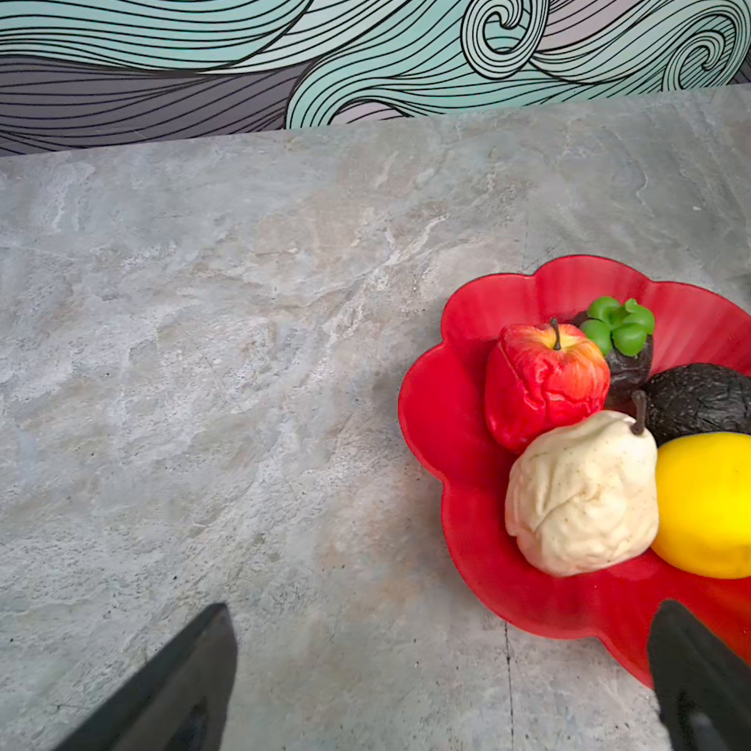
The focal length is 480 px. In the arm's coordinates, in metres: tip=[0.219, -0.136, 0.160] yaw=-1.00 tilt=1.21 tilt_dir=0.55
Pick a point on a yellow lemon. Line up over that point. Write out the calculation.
Yellow lemon: at (734, 495)
Where the gripper would land: (415, 731)
Error right in the image ≈ 0.147 m
Error up in the image ≈ 0.077 m
Image right, in the arm's axes = (cos(yaw), sin(yaw)) = (cos(-1.00), sin(-1.00)) = (0.540, -0.841)
Image up, in the arm's axes = (-sin(yaw), cos(yaw)) = (0.841, 0.540)
Move = error right · image right + error up · image up = 0.147 · (0.540, -0.841) + 0.077 · (0.841, 0.540) = (0.144, -0.082) m
Goal = tip + move = (0.219, -0.136) + (0.144, -0.082) = (0.363, -0.218) m
Length of the move = √(0.144² + (-0.082)²) = 0.166 m
Lined up before moving (within 0.02 m)? 0.166 ≥ 0.02, so no
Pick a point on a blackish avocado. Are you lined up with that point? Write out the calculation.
Blackish avocado: at (702, 396)
Where the gripper would land: (415, 731)
Error right in the image ≈ 0.156 m
Error up in the image ≈ 0.136 m
Image right, in the arm's axes = (cos(yaw), sin(yaw)) = (cos(-1.00), sin(-1.00)) = (0.540, -0.841)
Image up, in the arm's axes = (-sin(yaw), cos(yaw)) = (0.841, 0.540)
Move = error right · image right + error up · image up = 0.156 · (0.540, -0.841) + 0.136 · (0.841, 0.540) = (0.199, -0.058) m
Goal = tip + move = (0.219, -0.136) + (0.199, -0.058) = (0.418, -0.194) m
Length of the move = √(0.199² + (-0.058)²) = 0.207 m
Lined up (within 0.02 m)? 0.207 ≥ 0.02, so no
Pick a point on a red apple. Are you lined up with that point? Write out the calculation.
Red apple: at (544, 370)
Where the gripper would land: (415, 731)
Error right in the image ≈ 0.063 m
Error up in the image ≈ 0.137 m
Image right, in the arm's axes = (cos(yaw), sin(yaw)) = (cos(-1.00), sin(-1.00)) = (0.540, -0.841)
Image up, in the arm's axes = (-sin(yaw), cos(yaw)) = (0.841, 0.540)
Move = error right · image right + error up · image up = 0.063 · (0.540, -0.841) + 0.137 · (0.841, 0.540) = (0.149, 0.021) m
Goal = tip + move = (0.219, -0.136) + (0.149, 0.021) = (0.368, -0.115) m
Length of the move = √(0.149² + 0.021²) = 0.150 m
Lined up (within 0.02 m)? 0.150 ≥ 0.02, so no
